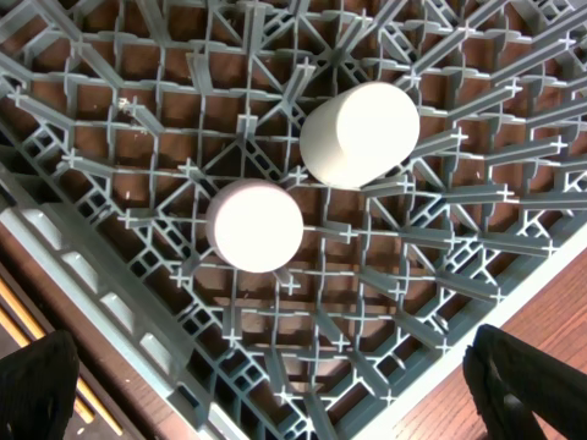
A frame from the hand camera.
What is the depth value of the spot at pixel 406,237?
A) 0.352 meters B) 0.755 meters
A)

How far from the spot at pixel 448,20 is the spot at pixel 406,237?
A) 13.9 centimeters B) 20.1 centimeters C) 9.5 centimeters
B)

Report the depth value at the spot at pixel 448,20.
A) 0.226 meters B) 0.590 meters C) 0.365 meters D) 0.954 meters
C)

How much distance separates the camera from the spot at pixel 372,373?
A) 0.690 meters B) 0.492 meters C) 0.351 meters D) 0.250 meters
C)

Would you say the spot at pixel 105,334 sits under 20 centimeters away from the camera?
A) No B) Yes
A)

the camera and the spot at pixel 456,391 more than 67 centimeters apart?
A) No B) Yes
A)

